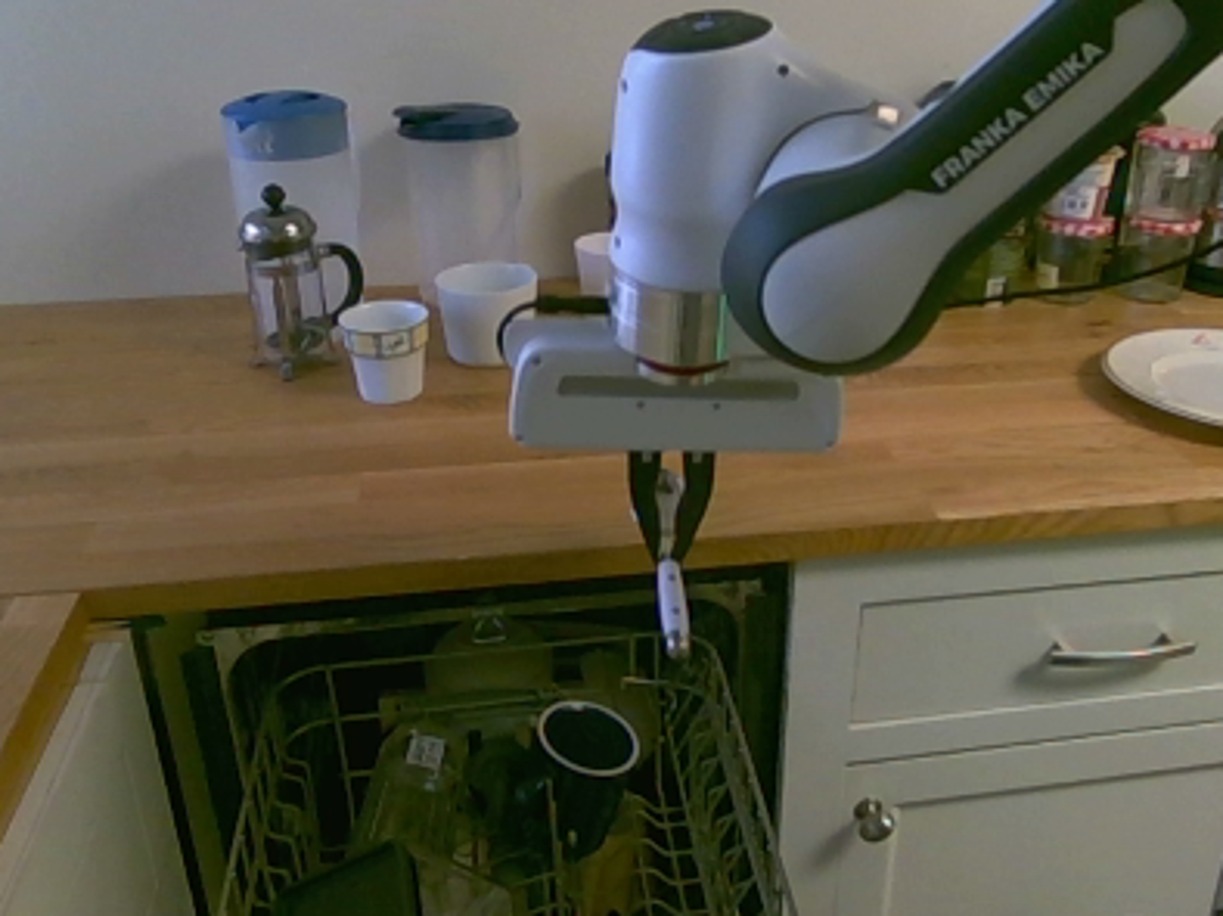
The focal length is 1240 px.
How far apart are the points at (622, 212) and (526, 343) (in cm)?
10.4
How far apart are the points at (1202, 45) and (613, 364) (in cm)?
35.7
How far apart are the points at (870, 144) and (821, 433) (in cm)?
21.2
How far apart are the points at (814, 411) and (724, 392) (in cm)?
5.7
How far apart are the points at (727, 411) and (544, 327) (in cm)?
12.2
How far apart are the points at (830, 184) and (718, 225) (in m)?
0.115
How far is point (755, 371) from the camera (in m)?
0.737
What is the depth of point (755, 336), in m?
0.590
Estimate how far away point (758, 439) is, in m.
0.766
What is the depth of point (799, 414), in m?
0.755
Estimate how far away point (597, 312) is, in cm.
72.8
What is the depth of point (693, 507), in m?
0.805
